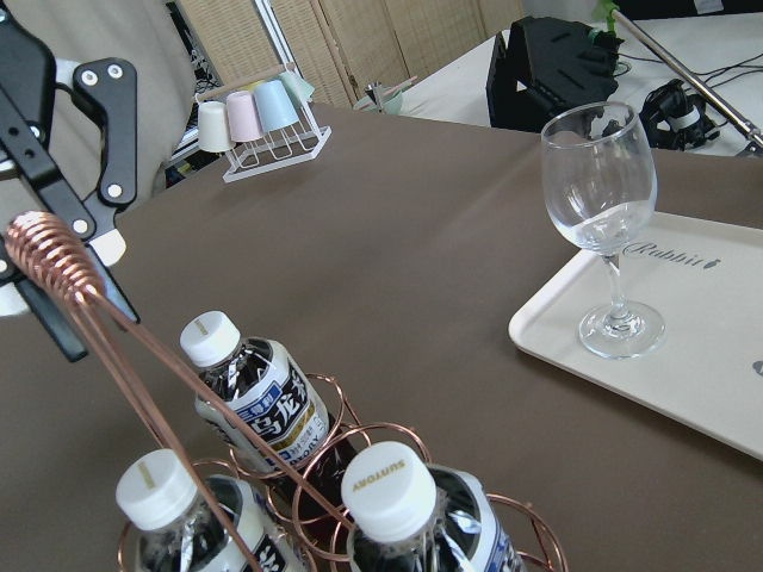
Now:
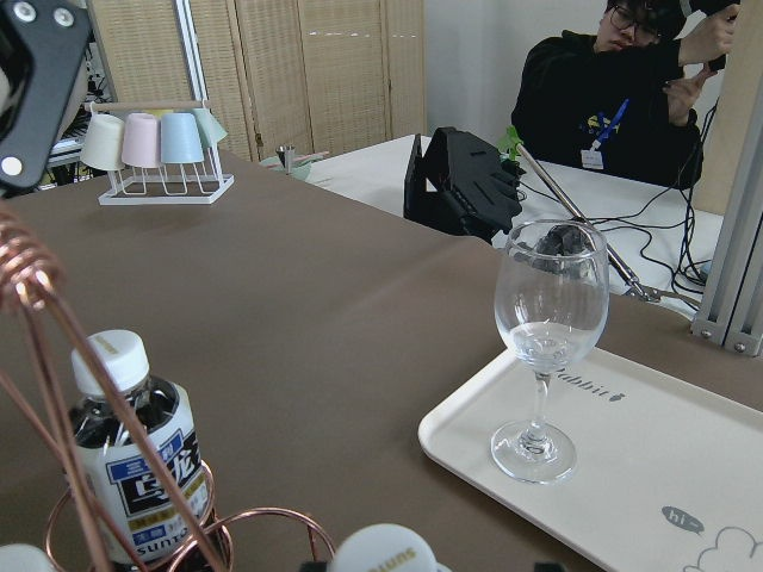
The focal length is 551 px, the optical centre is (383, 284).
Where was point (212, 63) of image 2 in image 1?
[293, 19]
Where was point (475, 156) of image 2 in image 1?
[557, 42]
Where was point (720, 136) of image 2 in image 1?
out of view
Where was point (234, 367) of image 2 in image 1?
[349, 301]
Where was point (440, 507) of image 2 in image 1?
[533, 390]
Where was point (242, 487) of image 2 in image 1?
[366, 397]
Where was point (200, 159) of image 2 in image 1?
[295, 119]
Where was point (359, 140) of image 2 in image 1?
[453, 51]
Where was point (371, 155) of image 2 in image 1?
[461, 66]
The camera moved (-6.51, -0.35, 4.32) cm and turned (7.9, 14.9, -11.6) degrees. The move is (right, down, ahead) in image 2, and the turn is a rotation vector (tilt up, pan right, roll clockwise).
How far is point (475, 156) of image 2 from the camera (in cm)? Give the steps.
Match in image 1: (557, 42)
Lens distortion: small
With the camera's turn undone = (557, 42) rotated by (-7.9, -14.9, 11.6) degrees = (438, 160)
Parallax in x = 438 - 475 = -37 px
Pixels from centre = 438 - 383 = 55 px
Depth = (focal length * move right - pixels from centre * move ahead) / parallax = (551 * (-6.51) - 55 * 4.32) / (-37) = (-3587.01 - 237.6) / (-37) = -3824.61 / (-37) = 103.4 cm
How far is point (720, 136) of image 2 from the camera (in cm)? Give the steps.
Match in image 1: out of view, so can't triangulate
Depth by eye: about 108.3 cm
